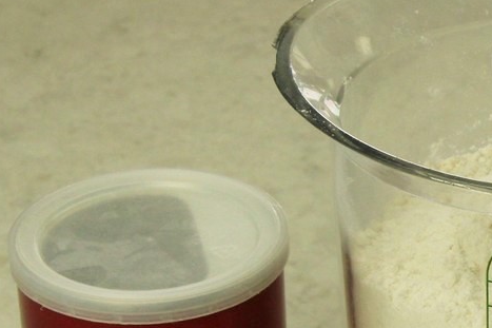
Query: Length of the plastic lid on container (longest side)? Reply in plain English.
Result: It measures roughly 74 millimeters.
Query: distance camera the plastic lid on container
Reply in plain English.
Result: 646 millimeters from the camera.
